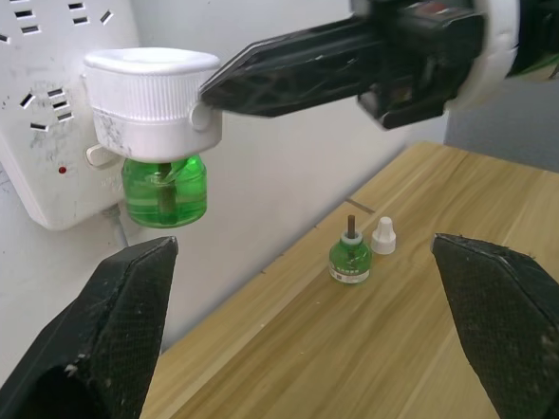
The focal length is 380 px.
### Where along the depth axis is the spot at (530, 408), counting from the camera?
roughly 66 millimetres

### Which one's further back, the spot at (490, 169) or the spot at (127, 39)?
the spot at (490, 169)

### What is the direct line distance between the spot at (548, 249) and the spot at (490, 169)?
roughly 180 millimetres

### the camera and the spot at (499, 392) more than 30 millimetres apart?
yes

